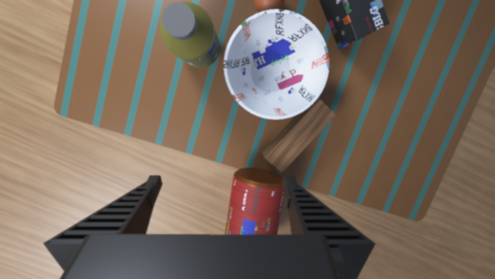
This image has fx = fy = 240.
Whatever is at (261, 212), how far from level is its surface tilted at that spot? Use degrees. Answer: 7
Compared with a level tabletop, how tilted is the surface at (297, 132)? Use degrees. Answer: 0
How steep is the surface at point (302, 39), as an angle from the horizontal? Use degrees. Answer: 62
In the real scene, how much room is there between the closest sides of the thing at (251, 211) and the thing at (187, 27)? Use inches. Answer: 6
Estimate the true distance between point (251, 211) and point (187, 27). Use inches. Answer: 9
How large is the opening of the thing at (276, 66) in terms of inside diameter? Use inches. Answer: 5
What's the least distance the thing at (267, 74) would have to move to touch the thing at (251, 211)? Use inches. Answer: 3
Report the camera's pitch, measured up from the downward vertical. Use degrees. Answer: 10
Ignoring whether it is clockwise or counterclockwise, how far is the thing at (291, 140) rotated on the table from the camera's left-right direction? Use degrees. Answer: 48
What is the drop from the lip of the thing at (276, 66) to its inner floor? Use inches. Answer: 2
